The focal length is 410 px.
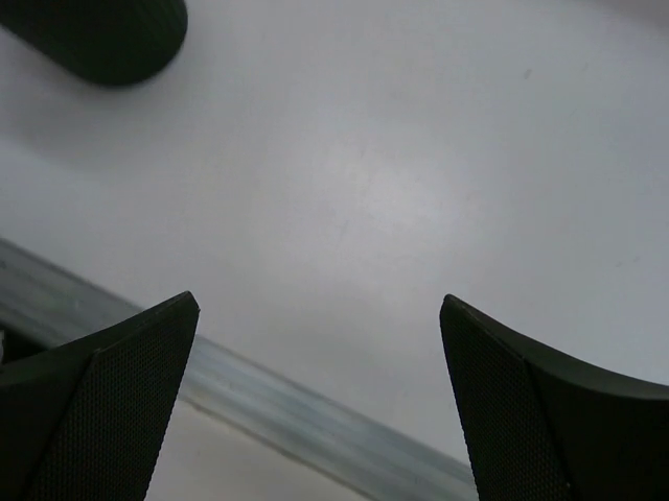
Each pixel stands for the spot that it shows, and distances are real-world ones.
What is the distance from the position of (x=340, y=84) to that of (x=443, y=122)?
14.2 centimetres

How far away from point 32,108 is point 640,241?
2.627 feet

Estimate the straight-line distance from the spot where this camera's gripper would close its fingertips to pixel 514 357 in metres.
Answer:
0.08

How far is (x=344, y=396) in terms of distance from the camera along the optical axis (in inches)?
19.58

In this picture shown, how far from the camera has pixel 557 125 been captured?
0.52m

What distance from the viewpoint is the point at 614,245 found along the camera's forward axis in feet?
1.65

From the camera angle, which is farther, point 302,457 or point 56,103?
point 56,103

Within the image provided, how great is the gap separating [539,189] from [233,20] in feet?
1.49

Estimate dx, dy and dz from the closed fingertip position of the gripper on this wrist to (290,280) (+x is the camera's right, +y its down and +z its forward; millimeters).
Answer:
(-49, 13, 360)

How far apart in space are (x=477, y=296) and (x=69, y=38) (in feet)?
1.72

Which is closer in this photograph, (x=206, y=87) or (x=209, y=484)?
(x=209, y=484)

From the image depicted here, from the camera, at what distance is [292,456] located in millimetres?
494

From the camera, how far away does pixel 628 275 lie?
50.0cm

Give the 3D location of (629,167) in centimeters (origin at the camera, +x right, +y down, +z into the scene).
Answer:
(37.2, -11.3, 51.0)

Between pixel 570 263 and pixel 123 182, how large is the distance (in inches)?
22.60

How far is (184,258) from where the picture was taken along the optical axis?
20.29 inches

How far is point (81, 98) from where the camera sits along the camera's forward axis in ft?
1.76

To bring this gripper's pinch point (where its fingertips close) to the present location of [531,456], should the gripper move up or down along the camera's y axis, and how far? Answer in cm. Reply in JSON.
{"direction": "down", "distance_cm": 2.4}

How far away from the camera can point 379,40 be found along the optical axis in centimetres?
53.1

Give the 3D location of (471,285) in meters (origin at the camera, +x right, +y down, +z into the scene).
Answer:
(0.169, 0.035, 0.503)

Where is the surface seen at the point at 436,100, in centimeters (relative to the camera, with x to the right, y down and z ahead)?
(13.0, -20.0, 52.3)

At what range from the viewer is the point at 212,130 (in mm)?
528

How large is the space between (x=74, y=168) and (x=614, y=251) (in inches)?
27.35

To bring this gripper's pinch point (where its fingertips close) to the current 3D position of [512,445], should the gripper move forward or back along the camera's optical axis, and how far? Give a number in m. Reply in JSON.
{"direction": "back", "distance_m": 0.058}
